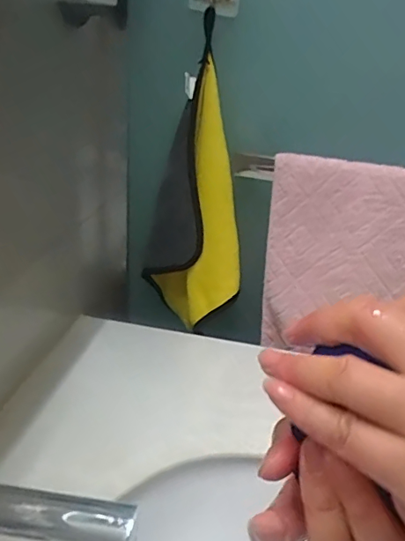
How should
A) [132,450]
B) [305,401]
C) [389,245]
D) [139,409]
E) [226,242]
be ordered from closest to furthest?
1. [305,401]
2. [132,450]
3. [139,409]
4. [389,245]
5. [226,242]

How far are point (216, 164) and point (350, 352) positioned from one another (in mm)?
521

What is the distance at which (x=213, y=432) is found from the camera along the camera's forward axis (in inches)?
20.58

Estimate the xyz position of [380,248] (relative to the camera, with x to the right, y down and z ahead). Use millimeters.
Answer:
(224, -28, 631)

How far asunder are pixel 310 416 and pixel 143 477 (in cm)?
33.7

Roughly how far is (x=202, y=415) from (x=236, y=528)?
11.2 centimetres

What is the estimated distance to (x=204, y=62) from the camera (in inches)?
24.67

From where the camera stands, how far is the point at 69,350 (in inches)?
25.41

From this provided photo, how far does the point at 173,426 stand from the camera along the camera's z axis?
535 mm

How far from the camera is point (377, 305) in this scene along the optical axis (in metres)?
0.186

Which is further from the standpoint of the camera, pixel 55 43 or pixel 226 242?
pixel 226 242

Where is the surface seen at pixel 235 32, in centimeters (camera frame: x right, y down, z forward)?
(4.1, -29.6, 62.2)

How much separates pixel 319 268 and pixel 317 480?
490 mm

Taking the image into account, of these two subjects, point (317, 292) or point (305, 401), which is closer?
point (305, 401)

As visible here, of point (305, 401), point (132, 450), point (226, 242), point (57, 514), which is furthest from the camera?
point (226, 242)

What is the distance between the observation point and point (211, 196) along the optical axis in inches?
26.73

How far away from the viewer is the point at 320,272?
668mm

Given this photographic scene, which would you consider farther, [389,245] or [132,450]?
[389,245]

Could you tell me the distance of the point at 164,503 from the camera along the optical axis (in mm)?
499

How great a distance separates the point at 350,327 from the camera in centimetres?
18.9

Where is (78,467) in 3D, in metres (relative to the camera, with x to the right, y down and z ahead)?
(-0.115, 0.183, 0.475)

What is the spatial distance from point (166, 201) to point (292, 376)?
512mm

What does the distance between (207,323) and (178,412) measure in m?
0.222
